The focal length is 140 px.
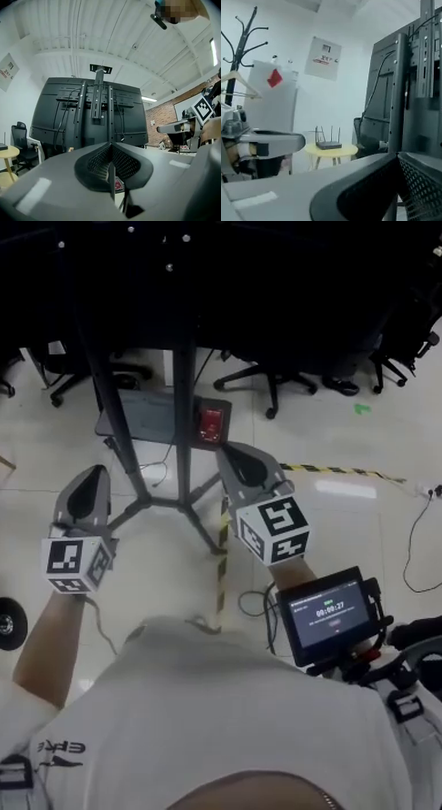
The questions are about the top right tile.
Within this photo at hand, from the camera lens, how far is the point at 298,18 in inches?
82.15

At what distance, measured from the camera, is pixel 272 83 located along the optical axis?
1591 millimetres

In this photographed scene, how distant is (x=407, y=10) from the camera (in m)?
1.696

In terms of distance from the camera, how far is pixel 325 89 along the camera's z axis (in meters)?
2.172

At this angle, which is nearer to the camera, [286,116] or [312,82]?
[286,116]

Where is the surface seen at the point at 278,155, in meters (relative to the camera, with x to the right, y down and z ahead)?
(-0.083, 0.068, 0.228)

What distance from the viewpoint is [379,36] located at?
2.466m

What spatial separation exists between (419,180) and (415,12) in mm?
2660

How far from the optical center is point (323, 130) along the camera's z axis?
2169mm

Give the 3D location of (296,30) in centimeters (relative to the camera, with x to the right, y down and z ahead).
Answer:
(-61.9, -118.9, 207.8)

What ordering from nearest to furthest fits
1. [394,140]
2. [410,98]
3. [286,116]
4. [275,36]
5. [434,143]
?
[434,143] → [394,140] → [410,98] → [286,116] → [275,36]

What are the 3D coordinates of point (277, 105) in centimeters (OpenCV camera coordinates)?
(-60.1, -3.9, 163.4)

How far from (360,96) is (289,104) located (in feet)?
3.889

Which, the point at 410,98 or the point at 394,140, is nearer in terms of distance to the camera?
the point at 394,140

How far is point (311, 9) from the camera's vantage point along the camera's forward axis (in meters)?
2.187

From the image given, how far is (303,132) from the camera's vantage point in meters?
2.085

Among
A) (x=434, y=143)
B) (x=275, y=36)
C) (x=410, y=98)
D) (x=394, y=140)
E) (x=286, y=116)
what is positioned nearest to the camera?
(x=434, y=143)

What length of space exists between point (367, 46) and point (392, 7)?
33.61 inches

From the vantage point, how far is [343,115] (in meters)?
2.275

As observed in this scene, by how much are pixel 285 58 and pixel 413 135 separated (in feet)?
6.654

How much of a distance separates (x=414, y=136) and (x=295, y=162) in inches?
73.09

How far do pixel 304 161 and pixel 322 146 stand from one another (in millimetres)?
672

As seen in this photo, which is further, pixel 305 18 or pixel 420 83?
pixel 305 18
